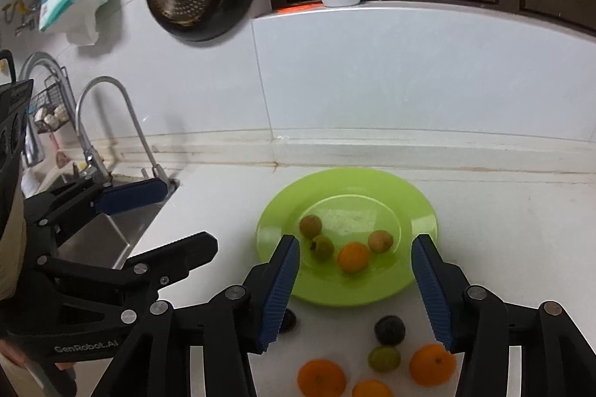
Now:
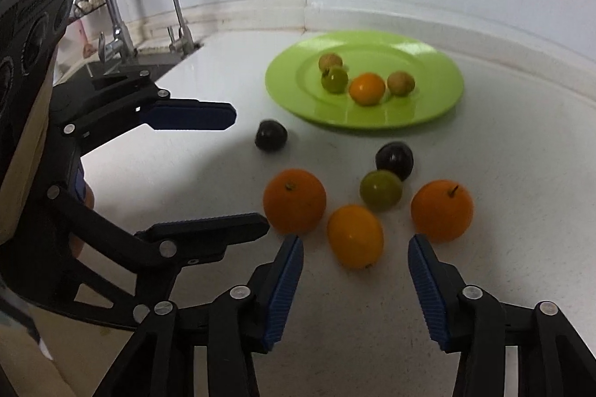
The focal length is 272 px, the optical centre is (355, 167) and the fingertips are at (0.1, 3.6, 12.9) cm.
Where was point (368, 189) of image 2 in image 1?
[375, 360]
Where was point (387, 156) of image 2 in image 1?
[385, 331]
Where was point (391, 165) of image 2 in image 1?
[389, 340]
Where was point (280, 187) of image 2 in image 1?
[311, 379]
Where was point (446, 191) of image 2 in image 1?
[434, 359]
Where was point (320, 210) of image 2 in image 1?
[343, 388]
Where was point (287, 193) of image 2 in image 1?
[318, 384]
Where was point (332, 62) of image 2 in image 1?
[315, 229]
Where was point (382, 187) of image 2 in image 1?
[385, 357]
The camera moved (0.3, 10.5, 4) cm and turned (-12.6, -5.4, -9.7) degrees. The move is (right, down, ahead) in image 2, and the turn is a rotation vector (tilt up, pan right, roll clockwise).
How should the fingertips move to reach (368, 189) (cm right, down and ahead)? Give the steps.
Same point in image 1: (375, 360)
Lens distortion: too large to triangulate
Depth by eye ≈ 16.9 cm
Right of the camera = (x - centre x) × depth / focal length = (368 - 355) × 16.9 / 272 = 0.8 cm
Down from the camera = (y - centre y) × depth / focal length = (189 - 167) × 16.9 / 272 = 1.4 cm
Offset = (right, down, depth) - fingertips = (0.8, 1.4, 16.9) - (0.1, 3.6, 12.9) = (0.7, -2.2, 4.0) cm
Would the fingertips close on that exact spot? no
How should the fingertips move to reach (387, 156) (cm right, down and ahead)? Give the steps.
Same point in image 1: (385, 331)
Lens distortion: too large to triangulate
Depth by eye ≈ 18.5 cm
Right of the camera = (x - centre x) × depth / focal length = (387 - 355) × 18.5 / 272 = 2.2 cm
Down from the camera = (y - centre y) × depth / focal length = (156 - 167) × 18.5 / 272 = -0.7 cm
Offset = (right, down, depth) - fingertips = (2.2, -0.7, 18.5) - (0.1, 3.6, 12.9) = (2.1, -4.3, 5.6) cm
Would the fingertips close on that exact spot? no
